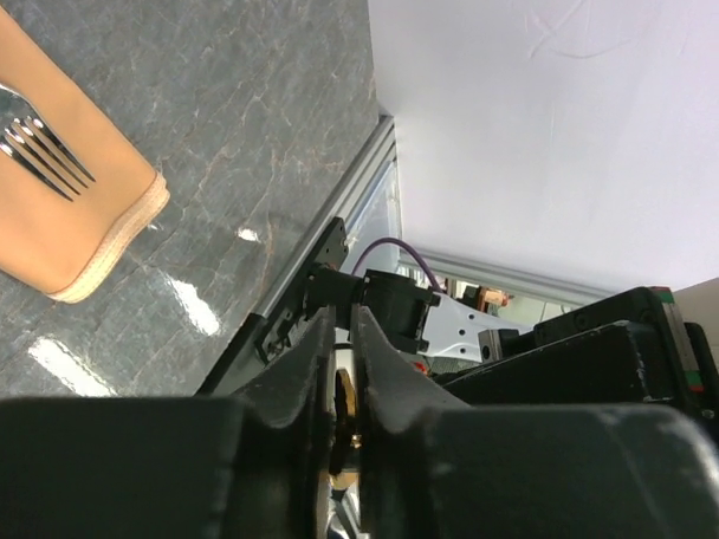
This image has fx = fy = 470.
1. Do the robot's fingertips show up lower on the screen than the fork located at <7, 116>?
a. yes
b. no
a
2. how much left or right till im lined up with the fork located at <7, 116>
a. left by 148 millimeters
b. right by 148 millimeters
a
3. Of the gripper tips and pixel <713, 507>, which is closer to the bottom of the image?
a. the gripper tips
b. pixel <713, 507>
b
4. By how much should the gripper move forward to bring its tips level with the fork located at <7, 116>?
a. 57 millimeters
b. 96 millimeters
b
